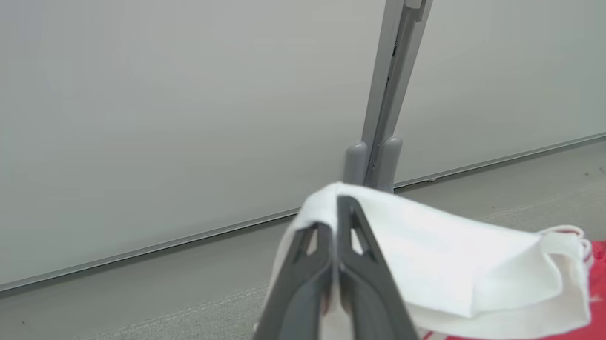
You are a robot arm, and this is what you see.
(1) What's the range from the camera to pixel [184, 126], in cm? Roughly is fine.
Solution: 49
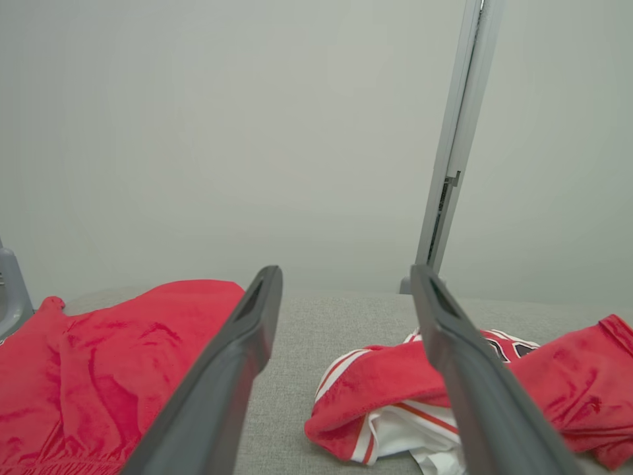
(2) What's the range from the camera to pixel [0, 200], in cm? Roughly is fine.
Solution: 72
